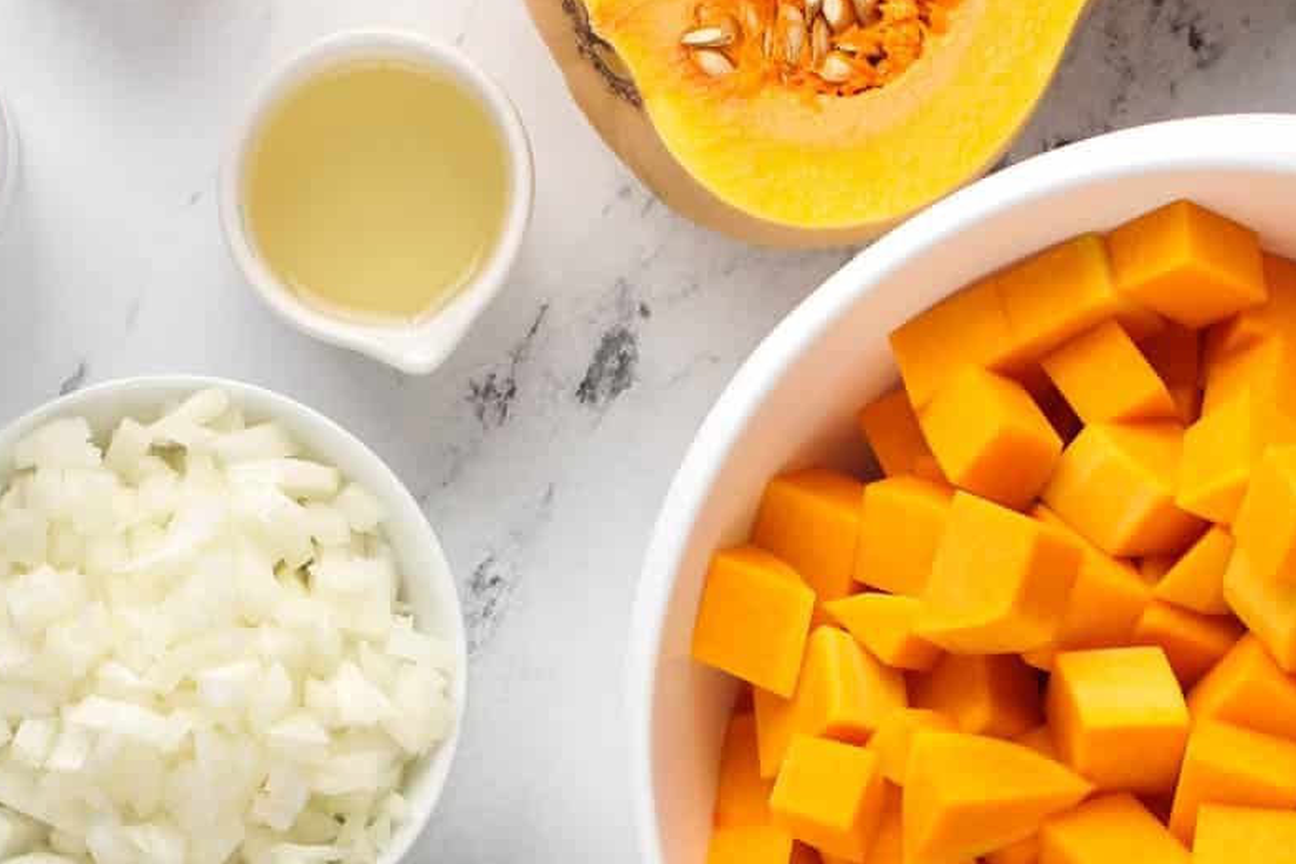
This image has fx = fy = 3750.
> Estimate the camera's range to pixel 1025,597.
1: 0.714 metres
2: 0.383 metres
1
> how far is pixel 351,560 from the white bowl of chopped onion at 176,668 in real life
1: 0.101 metres
2: 0.215 metres
3: 0.458 metres
4: 0.047 metres
4
> Tell me how far into the scene the small white bowl at 415,579 sits, measured from the camera.
1: 1.698 metres
2: 0.806 metres
2
> What's the camera's distance to the white bowl of chopped onion at 176,668?
1: 1.407 metres
2: 0.781 metres
3: 2.533 metres
4: 0.434 metres
2
> How far from the camera would you say the white pouring bowl of oil at 377,194 is?
1: 0.379 metres
2: 0.822 metres
3: 0.175 metres
4: 1.784 metres
2
> Depth of pixel 351,560 from the viewer?
1: 1.541 metres
2: 0.802 metres
2
> Distance of the white pouring bowl of oil at 377,194 relative to the small white bowl at 415,579?
1: 0.041 metres
2: 0.088 metres
2
> I'd like the distance from the camera to pixel 60,294.
1: 0.836 metres
2: 1.589 metres
1
